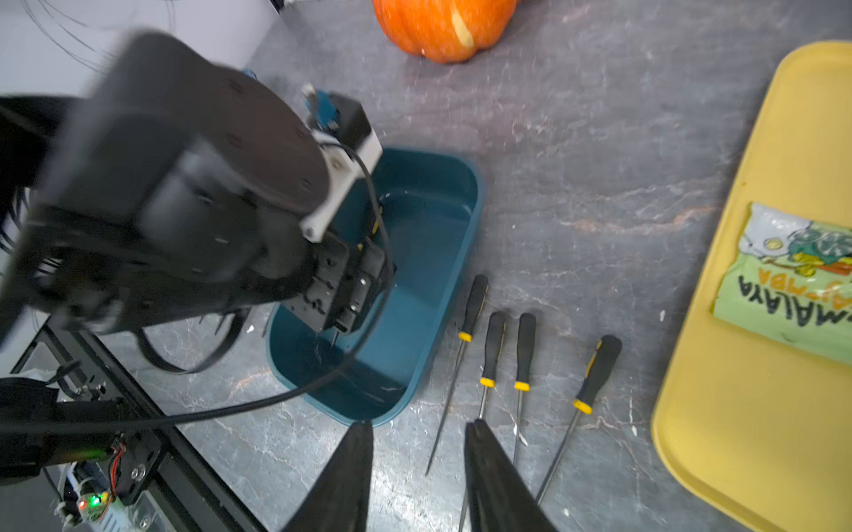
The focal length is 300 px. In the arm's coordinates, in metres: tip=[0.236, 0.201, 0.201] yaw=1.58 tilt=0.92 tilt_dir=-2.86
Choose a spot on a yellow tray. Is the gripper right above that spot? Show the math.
Yellow tray: pixel (752, 414)
Where the gripper would land: (491, 415)
Gap right in the picture: about 0.180 m
Gap up in the picture: about 0.003 m
Picture right, in the arm's axes = (cos(yaw), sin(yaw)) = (cos(1.58), sin(1.58)) = (-0.009, 1.000)
Picture up, in the arm's axes = (-sin(yaw), cos(yaw)) = (-1.000, -0.009)
Move = gap right * picture right + gap up * picture up = 0.180 * (-0.009, 1.000) + 0.003 * (-1.000, -0.009) = (-0.005, 0.180) m
Goal = tip + move = (0.236, 0.201) + (-0.005, 0.180) = (0.231, 0.381) m
Distance to move = sqrt((-0.005)^2 + 0.180^2) = 0.180 m
Lined up (within 0.02 m)? 0.180 >= 0.02, so no
